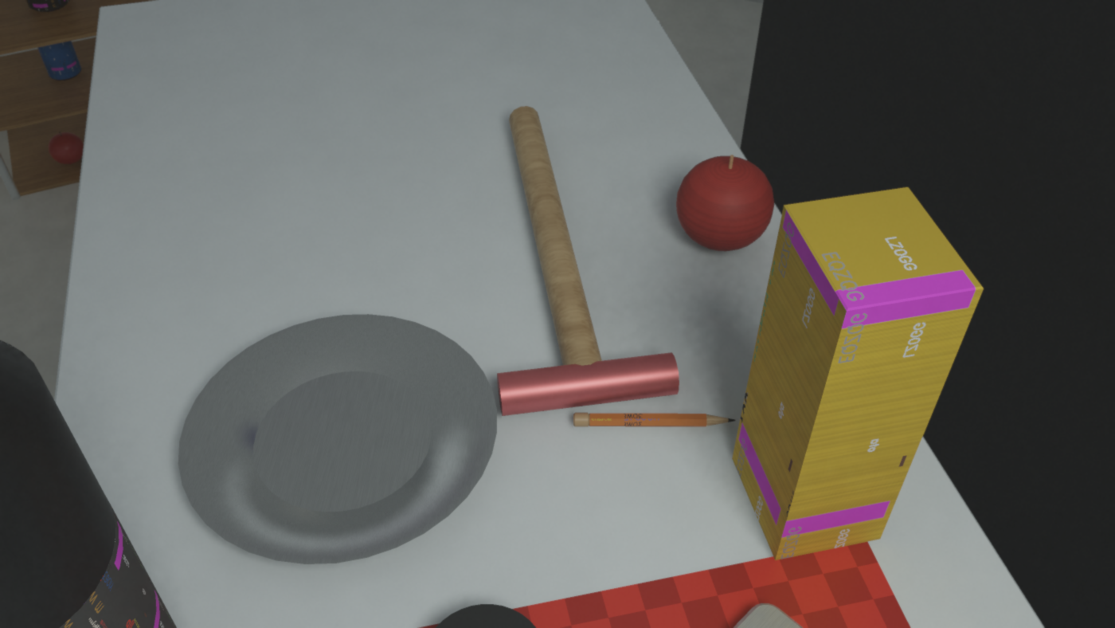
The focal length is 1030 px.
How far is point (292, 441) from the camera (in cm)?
61.7
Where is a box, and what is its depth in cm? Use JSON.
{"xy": [847, 366], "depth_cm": 45.3}
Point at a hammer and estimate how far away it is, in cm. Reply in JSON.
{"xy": [569, 307], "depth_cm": 66.8}
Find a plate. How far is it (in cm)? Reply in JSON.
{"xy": [338, 439], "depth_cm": 61.9}
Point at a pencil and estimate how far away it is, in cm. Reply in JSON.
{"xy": [647, 419], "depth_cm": 62.5}
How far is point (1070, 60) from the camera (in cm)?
71.7
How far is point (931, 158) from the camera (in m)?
0.907
